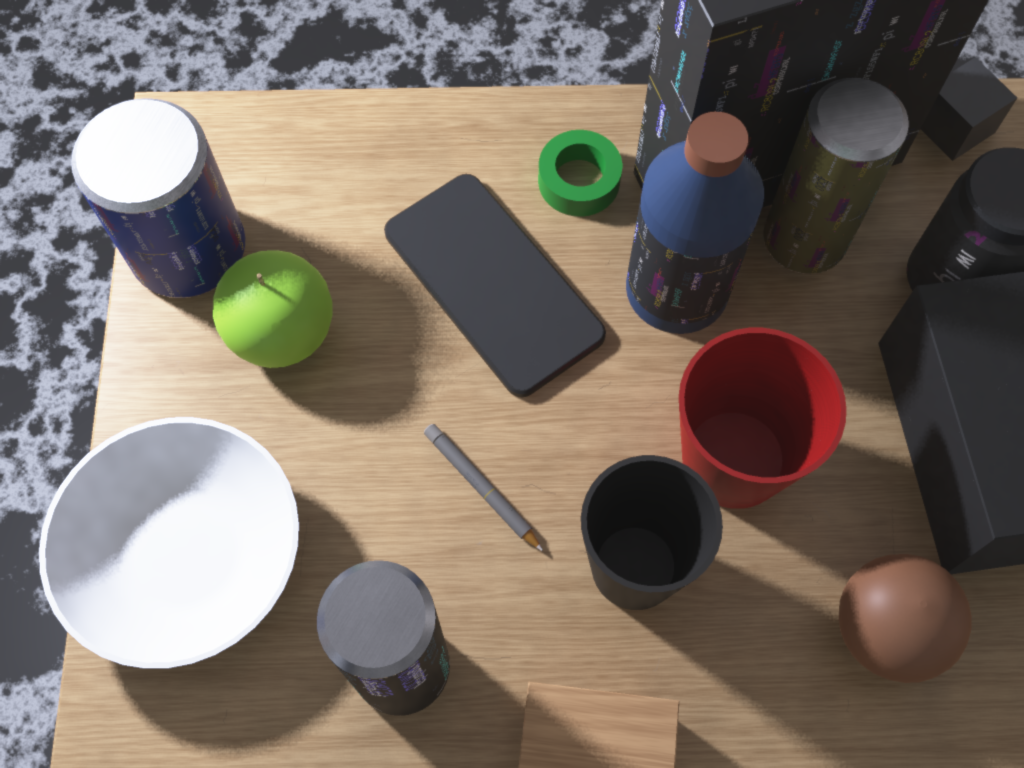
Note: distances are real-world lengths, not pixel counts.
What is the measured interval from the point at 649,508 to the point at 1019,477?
0.626 feet

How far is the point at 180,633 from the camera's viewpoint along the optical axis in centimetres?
65.4

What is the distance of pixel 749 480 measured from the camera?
604mm

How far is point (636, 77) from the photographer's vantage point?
1912mm

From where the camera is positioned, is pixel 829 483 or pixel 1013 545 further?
pixel 829 483

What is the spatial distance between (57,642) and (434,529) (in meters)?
1.07

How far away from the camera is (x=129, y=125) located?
2.171 ft

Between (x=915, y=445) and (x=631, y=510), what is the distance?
173 millimetres

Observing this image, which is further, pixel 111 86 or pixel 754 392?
pixel 111 86

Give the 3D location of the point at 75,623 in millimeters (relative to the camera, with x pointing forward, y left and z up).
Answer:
(635, 231, -127)

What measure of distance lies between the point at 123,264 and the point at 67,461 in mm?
1005

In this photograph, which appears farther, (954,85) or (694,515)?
(954,85)

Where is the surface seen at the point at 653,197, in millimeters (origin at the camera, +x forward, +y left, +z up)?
(633, -75, 98)

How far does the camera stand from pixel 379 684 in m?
0.54

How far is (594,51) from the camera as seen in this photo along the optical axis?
6.338 ft

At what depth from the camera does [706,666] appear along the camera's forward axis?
25.82 inches

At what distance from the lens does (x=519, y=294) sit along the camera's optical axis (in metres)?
0.73

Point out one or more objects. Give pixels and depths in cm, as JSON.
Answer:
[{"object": "cup", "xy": [758, 414], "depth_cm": 70.2}]
